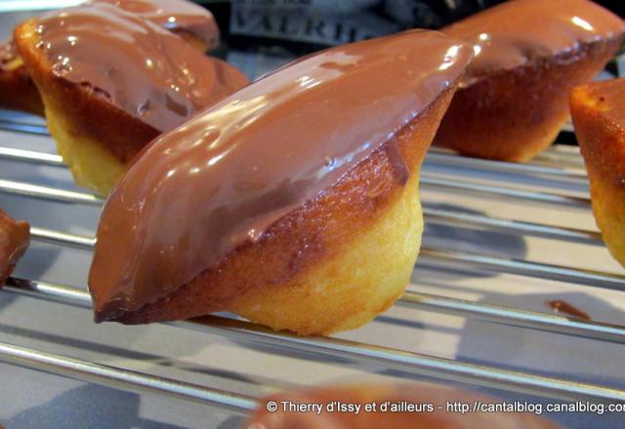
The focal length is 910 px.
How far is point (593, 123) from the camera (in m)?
0.15
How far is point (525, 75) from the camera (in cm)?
16.5
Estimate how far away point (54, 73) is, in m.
0.15
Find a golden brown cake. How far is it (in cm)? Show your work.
Position in the image: (282, 195)
Opposite edges: (98, 315), (470, 55)
Apparent size = √((470 − 98)² + (315 − 55)²) = 454 px
Real size ≈ 6.3 cm
Distance = focal length × real size ÷ apparent size = 910 × 6.3 ÷ 454 = 12.6 cm
